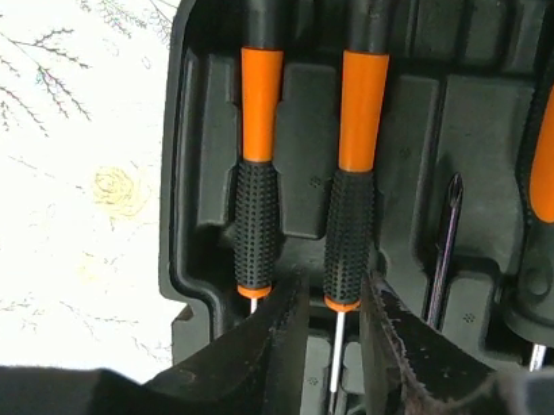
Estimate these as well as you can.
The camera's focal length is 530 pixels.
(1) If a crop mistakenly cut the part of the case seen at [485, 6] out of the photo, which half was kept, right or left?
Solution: left
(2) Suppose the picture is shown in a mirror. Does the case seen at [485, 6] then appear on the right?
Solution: no
